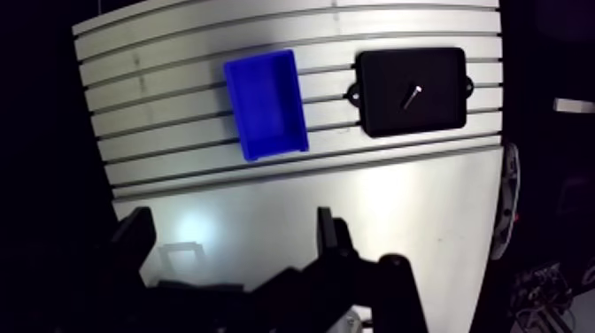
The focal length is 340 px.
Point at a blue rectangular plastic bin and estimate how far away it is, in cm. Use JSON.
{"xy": [261, 75], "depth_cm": 54.2}
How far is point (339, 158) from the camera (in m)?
0.607
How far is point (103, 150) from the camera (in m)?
0.574
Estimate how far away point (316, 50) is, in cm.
53.1
